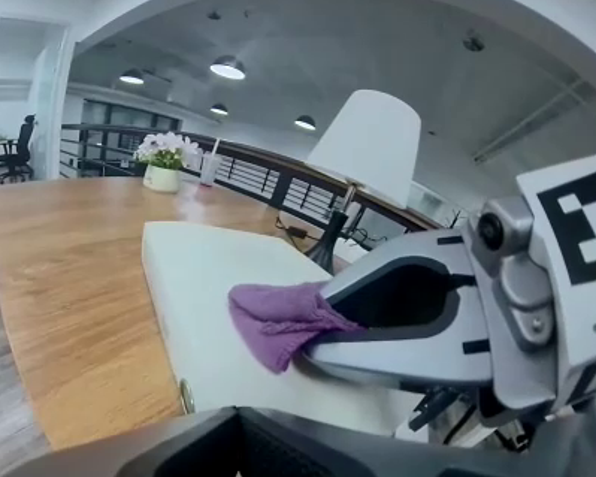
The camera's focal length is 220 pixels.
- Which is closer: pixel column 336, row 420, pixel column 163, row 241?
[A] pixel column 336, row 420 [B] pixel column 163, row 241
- A
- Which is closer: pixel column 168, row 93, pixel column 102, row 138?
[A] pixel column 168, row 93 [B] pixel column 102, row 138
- B
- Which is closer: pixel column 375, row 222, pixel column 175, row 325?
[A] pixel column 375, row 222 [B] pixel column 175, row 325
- B
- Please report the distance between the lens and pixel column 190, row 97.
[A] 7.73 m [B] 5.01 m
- B
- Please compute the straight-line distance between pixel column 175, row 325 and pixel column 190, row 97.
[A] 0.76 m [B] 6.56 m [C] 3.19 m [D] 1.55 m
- B
